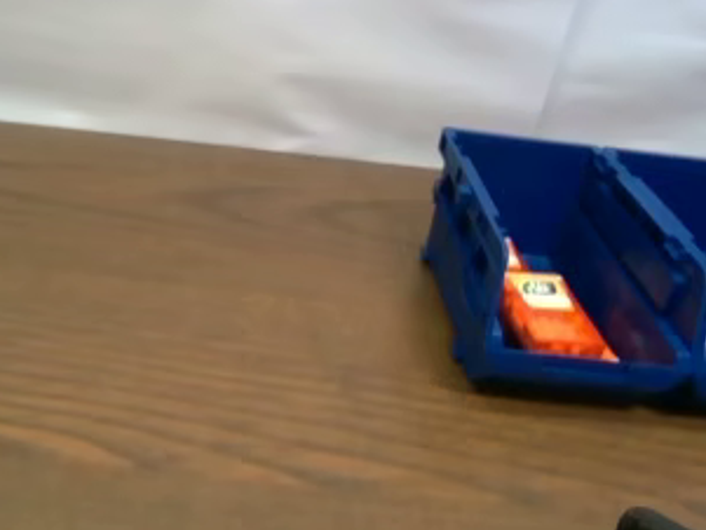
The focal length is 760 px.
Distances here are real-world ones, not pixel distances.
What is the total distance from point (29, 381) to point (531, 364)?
23.9 centimetres

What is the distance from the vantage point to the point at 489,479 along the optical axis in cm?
34.8

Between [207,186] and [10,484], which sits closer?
[10,484]

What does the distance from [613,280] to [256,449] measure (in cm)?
22.3

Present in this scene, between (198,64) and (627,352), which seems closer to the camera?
(627,352)

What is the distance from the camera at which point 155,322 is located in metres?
0.397

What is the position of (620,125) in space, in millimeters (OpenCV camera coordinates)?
(198, -106, 619)

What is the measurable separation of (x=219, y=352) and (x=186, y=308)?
4.1 cm

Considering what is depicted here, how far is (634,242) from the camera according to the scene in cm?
42.8

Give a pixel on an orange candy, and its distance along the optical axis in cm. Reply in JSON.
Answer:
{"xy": [547, 310], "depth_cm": 41.0}

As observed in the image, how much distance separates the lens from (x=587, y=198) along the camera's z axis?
48.5 centimetres

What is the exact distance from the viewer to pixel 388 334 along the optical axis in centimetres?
42.9

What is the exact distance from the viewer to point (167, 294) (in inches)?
16.55

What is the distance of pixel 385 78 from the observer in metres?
0.584

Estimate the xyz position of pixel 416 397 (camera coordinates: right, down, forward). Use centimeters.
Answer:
(2.9, 6.6, 38.7)

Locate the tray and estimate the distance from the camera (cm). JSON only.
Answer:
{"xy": [690, 296], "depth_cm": 38.4}

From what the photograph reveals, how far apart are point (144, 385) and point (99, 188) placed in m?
0.211

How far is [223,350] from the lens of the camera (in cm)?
38.8

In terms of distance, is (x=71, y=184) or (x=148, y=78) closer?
(x=71, y=184)
